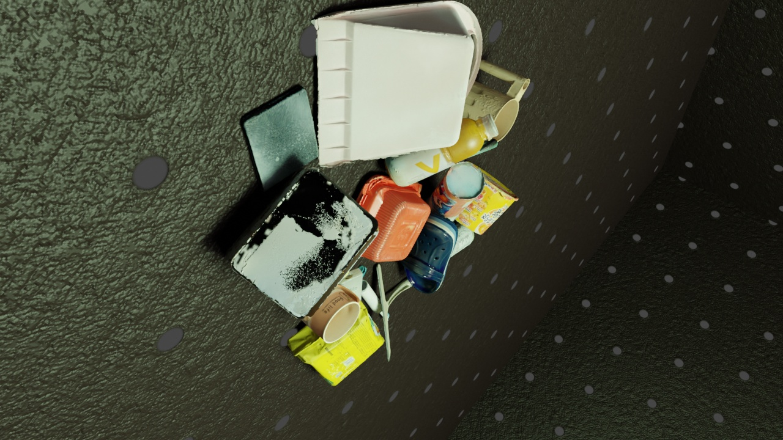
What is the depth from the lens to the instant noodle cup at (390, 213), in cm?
100.6
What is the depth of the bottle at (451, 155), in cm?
92.6
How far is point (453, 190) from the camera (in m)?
1.021
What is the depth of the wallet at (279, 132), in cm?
73.2
